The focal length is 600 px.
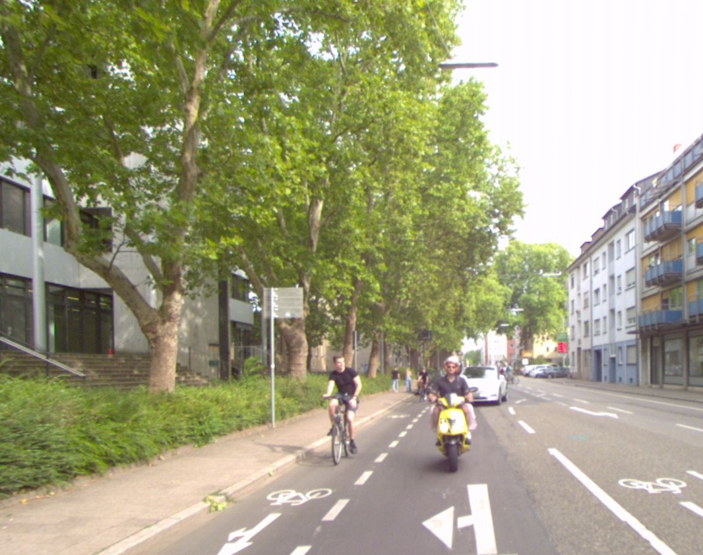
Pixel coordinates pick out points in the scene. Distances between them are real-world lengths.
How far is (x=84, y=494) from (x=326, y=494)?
119 inches

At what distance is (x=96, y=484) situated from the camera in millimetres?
8406

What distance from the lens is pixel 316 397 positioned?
65.8ft

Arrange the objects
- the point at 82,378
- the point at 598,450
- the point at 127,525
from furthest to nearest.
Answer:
1. the point at 82,378
2. the point at 598,450
3. the point at 127,525

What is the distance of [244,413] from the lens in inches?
547

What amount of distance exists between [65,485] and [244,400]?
764cm

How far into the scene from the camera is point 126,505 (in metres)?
7.12

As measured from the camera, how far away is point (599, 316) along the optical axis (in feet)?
170

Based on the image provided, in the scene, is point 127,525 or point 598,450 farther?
point 598,450

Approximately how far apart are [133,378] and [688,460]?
1999 cm

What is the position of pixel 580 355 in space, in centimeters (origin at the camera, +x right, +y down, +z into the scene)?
(2463, 817, 6051)

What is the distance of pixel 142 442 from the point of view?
9506mm

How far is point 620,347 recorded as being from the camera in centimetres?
4406

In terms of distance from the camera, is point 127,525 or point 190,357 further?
point 190,357

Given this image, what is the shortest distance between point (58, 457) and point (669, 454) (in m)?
8.91

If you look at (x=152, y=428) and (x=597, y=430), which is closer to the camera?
(x=152, y=428)

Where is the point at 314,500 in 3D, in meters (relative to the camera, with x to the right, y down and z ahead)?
(-0.44, 2.89, 7.62)

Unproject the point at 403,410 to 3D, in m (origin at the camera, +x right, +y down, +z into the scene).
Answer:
(2.18, 5.36, 23.74)

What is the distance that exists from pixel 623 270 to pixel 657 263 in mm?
7323

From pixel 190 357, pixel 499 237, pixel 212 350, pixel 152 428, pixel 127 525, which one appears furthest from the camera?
pixel 499 237

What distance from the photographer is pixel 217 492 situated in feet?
26.8

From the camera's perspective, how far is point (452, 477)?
8.20 m

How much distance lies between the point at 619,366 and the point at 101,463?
43.1m
